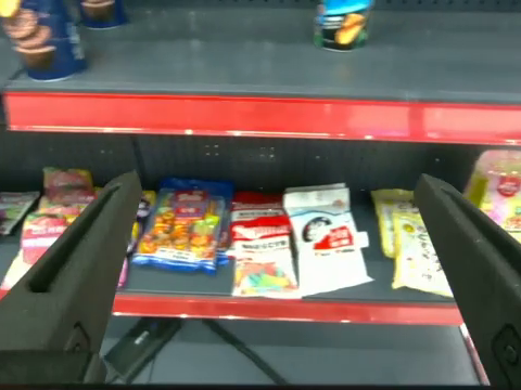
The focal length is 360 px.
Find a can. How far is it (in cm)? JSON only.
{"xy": [330, 25], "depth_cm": 43.8}
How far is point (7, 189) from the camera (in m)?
0.893
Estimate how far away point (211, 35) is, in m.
0.492
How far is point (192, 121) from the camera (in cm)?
37.5
